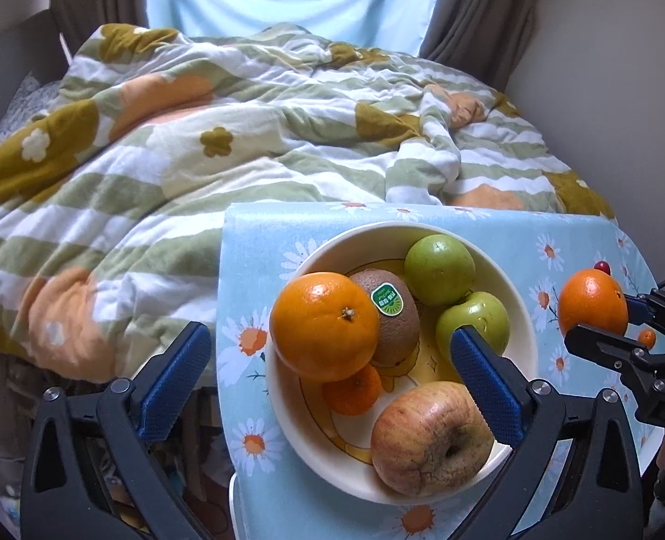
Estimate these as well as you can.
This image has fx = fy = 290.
Which one is closer to the lens, the spot at <115, 178> or the spot at <469, 382>, in this image? Tell me briefly. -> It's the spot at <469, 382>.
How much is the distance from the spot at <433, 128> to the spot at <337, 327>? Tell me briefly. -> I get 60.2 cm.
depth from camera for the spot at <284, 197>
Tell me briefly. -> The depth is 42.4 cm.
Judging from the image, how far is the spot at <293, 326> from the spot at <115, 178>? Tell me briefly. -> Around 48.9 cm, point to point.
Depth reading at the spot at <337, 327>? Tell me briefly. -> I'd estimate 13.1 cm.
Is the spot at <516, 313> nearer to the camera than the spot at <433, 128>, or the other way round? Tell me briefly. -> Looks like the spot at <516, 313>.
